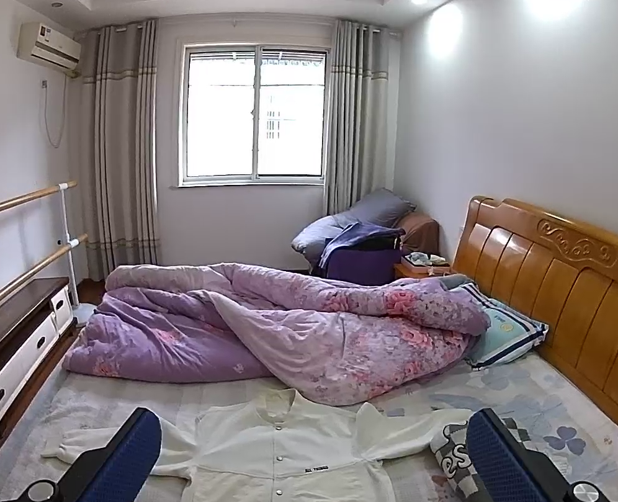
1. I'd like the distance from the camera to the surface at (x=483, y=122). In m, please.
2.17
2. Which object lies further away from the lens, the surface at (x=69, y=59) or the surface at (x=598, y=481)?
surface at (x=69, y=59)
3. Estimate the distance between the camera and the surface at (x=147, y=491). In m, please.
0.74
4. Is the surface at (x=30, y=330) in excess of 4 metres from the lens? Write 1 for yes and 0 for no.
0
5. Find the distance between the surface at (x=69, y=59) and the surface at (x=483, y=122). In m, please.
3.37
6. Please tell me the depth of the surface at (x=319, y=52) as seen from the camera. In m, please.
3.43
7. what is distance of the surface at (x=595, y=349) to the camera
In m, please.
1.10
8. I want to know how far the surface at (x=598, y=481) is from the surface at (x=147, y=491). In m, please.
1.25
